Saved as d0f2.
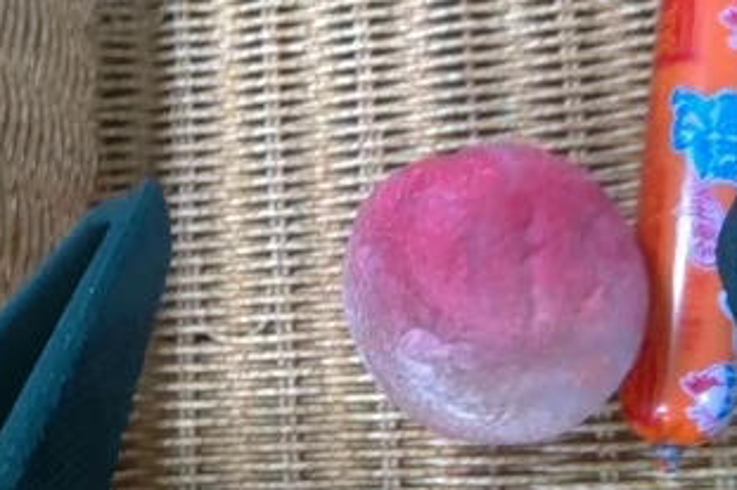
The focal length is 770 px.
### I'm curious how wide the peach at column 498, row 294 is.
6.7 centimetres.

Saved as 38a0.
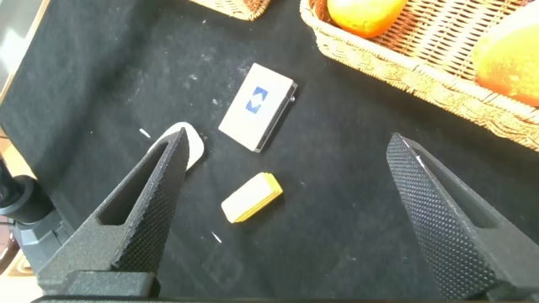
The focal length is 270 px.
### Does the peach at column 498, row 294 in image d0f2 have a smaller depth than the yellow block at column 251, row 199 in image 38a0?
Yes.

